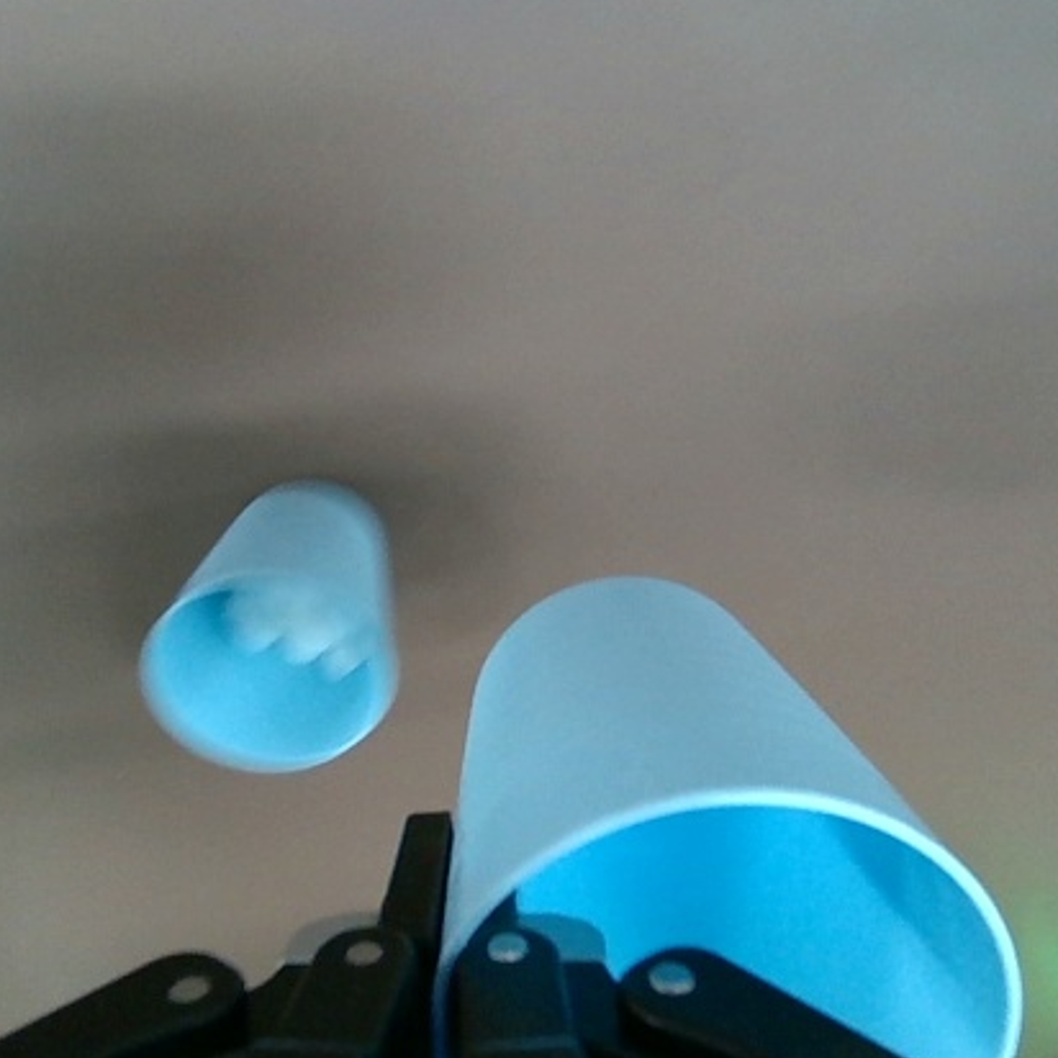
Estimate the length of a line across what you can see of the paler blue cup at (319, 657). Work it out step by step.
True size ≈ 7.4 cm
Edges: (200, 568), (387, 708)
Size in pixels = √((387 - 200)² + (708 - 568)²) = 234 px
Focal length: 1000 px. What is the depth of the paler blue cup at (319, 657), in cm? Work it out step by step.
Depth = focal length × true size / size in pixels = 1000 × 7.4 / 234 = 31.6 cm
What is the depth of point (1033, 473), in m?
0.391
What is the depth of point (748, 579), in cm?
41.2
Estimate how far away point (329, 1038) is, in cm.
9.6
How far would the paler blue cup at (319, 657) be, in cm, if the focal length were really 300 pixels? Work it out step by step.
Depth = focal length × true size / size in pixels = 300 × 7.4 / 234 = 9.5 cm
